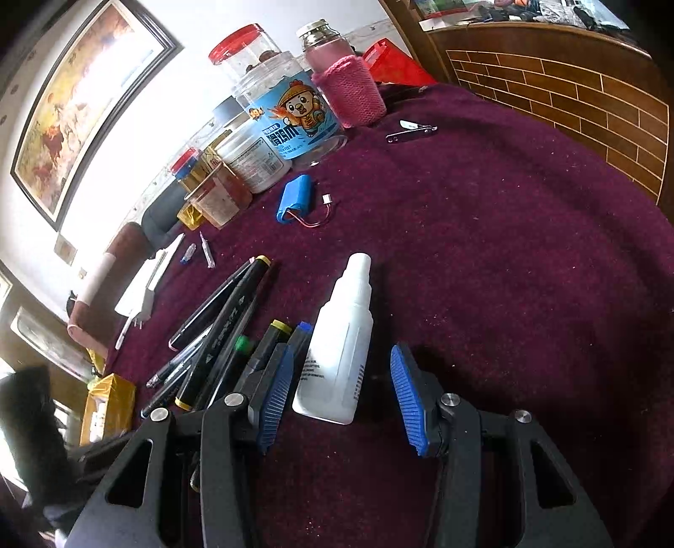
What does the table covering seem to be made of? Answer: Soft, velvety fabric
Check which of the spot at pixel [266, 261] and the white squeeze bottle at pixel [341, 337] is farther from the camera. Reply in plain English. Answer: The spot at pixel [266, 261], I'd say.
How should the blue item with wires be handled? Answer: Grip its body gently and avoid pulling the wires or squeezing it hard.
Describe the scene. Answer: A tilted view shows a table covered in dark maroon cloth, with a small white bottle between two black gripper jaws with blue pads. Pens and markers lie to the left, and a small blue pack with wires sits farther back near a group of jars. A framed picture hangs on the white wall behind.
